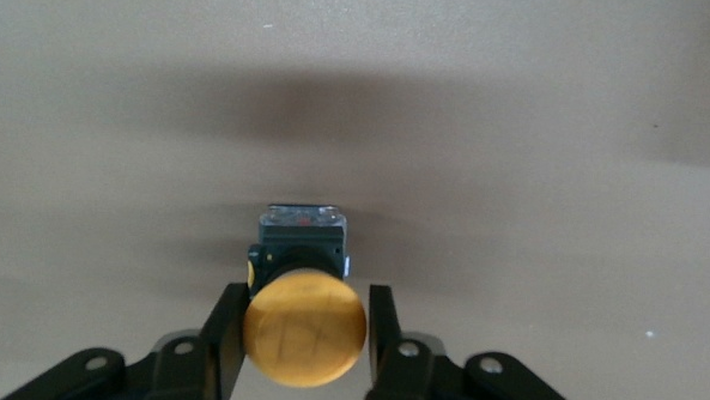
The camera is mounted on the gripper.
**Question:** Quick sanity check: is the yellow button at column 304, row 327 closer than 20 millimetres to the end effector tips? True or false?
**Answer:** false

